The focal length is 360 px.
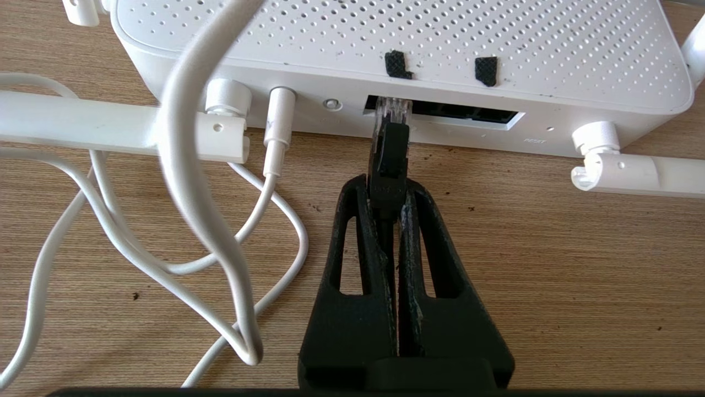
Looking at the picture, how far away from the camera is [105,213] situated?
0.332 ft

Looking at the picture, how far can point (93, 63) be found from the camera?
134mm

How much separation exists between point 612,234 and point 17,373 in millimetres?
198

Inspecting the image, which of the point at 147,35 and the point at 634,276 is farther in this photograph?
the point at 634,276

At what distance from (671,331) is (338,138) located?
0.454 feet

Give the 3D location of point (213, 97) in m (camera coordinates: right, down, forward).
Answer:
(-0.042, -0.032, 0.108)

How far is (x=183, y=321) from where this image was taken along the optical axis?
0.349 feet

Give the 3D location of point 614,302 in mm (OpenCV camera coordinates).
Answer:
(93, 35, 127)

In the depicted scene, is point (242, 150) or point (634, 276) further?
point (634, 276)

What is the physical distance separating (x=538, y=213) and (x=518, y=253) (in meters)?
0.019

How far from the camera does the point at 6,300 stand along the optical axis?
0.336ft

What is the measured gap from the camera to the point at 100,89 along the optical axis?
5.13 inches

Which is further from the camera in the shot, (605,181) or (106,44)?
(106,44)

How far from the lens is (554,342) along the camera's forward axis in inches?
4.70

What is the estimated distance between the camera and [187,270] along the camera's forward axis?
0.097m

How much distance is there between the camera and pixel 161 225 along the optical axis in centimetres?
11.7

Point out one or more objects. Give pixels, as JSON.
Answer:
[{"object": "ethernet cable", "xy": [390, 160]}]

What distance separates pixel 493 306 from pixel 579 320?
0.031m
